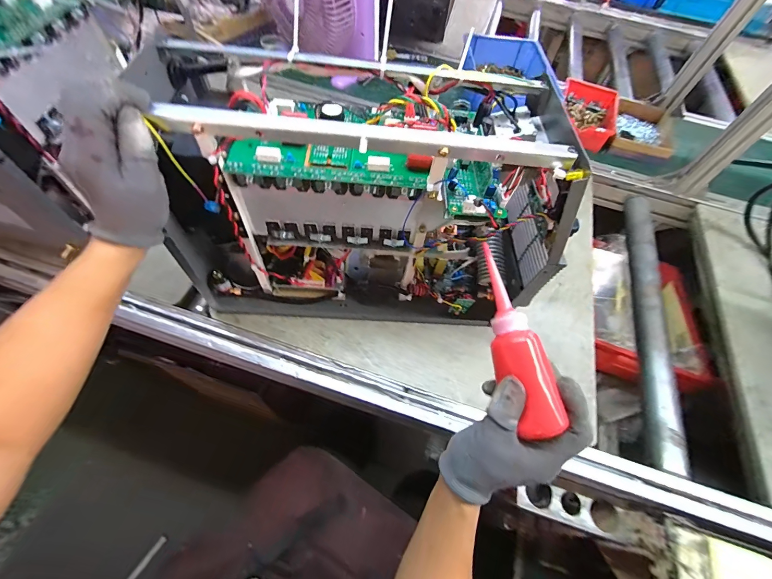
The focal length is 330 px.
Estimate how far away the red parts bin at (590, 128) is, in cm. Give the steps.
Edges: (591, 83), (591, 152)
True size ≈ 17.2 cm
Apparent size = 152 − 83 = 69 px
Depth = focal length × true size / apparent size = 330 × 17.2 / 69 = 82.3 cm
